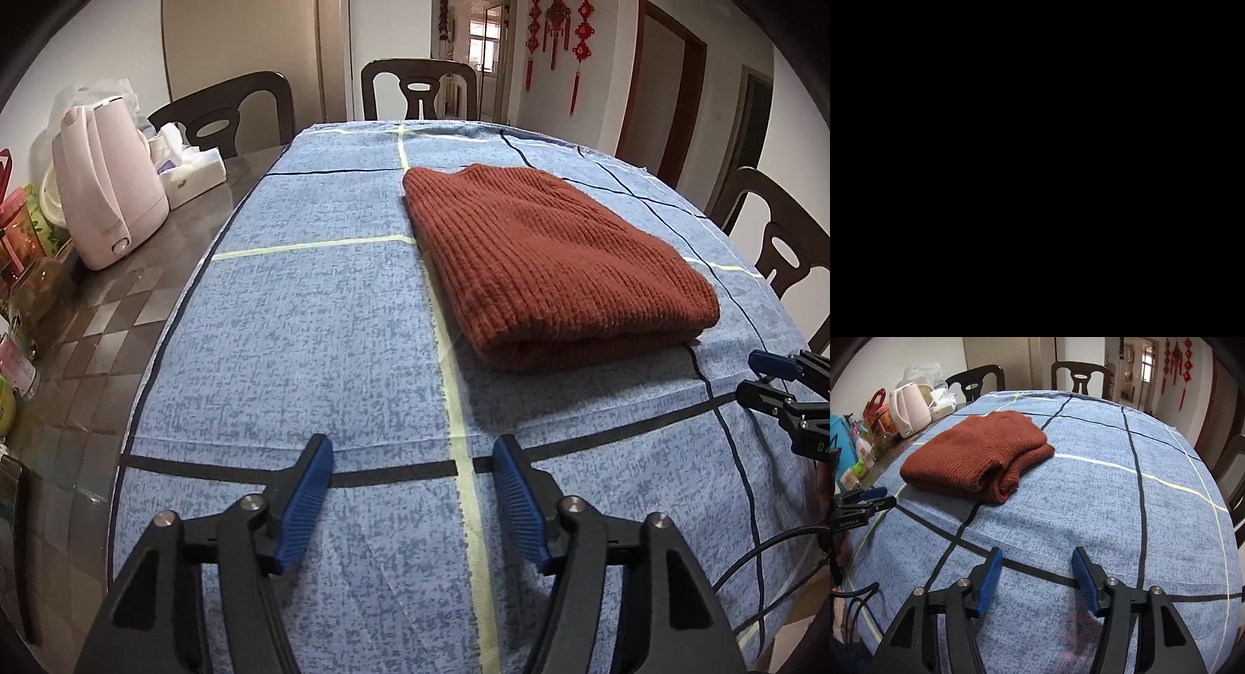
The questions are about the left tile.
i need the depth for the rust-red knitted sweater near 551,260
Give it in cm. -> Maybe 13.2 cm.
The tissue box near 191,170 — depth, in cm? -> That's 30.5 cm.
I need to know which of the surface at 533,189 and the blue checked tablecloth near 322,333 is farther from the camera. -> The surface at 533,189.
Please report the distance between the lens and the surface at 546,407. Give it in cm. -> About 13.1 cm from the camera.
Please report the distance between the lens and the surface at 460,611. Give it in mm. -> Depth: 79 mm.
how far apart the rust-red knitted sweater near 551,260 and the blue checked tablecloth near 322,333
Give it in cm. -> About 11.6 cm, straight-line.
